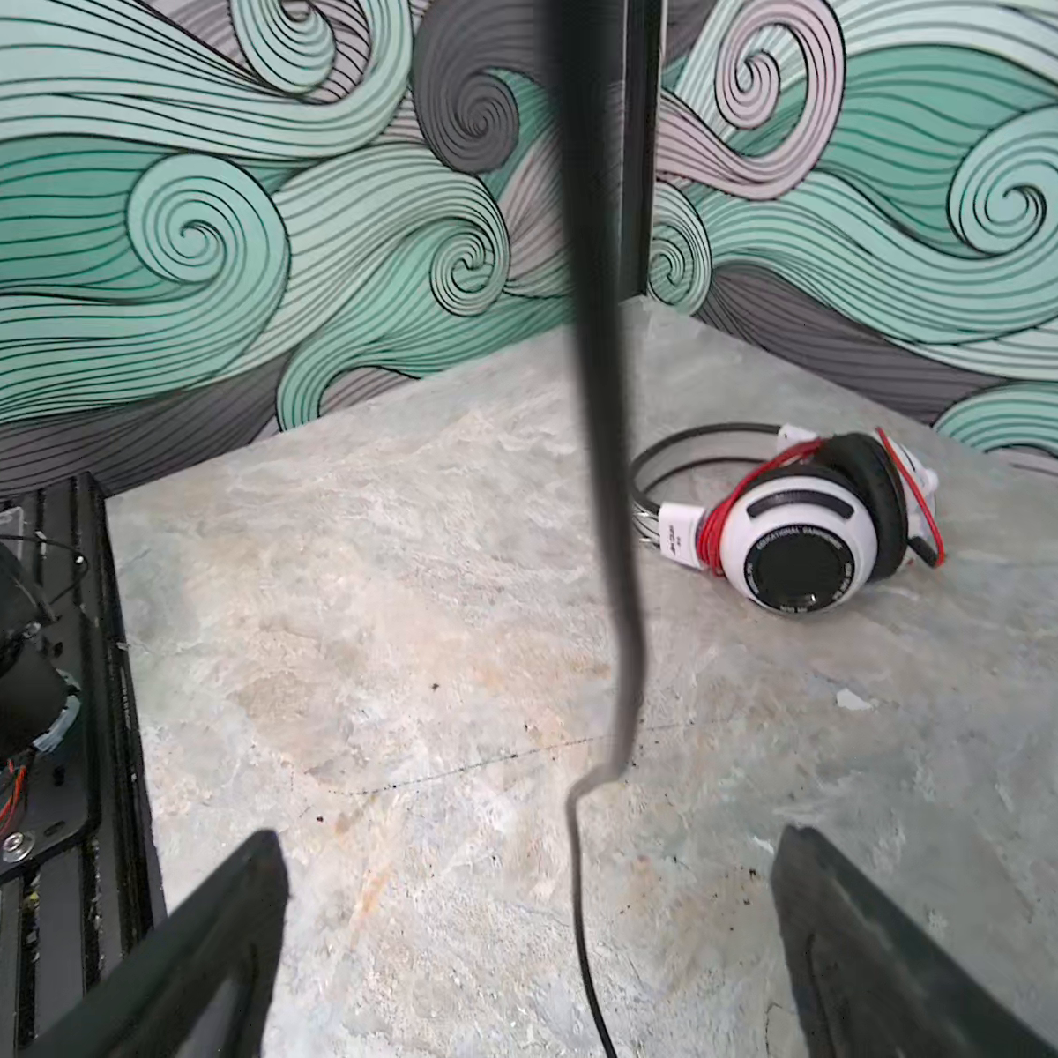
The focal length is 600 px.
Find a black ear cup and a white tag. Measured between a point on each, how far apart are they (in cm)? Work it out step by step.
Black ear cup: at (849, 453), depth ≈ 41.8 cm
White tag: at (678, 516), depth ≈ 43.6 cm
Gap across the image ≈ 12.2 cm
Depth gap = 43.6 − 41.8 = 1.8 cm
Straight-line distance = √(gap across the image² + depth gap²) = √(12.2² + 1.8²) = 12.3 cm
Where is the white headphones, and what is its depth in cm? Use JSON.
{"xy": [819, 519], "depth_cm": 37.7}
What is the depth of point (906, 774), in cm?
34.8
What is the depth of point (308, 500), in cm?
57.7
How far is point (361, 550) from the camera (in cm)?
51.9
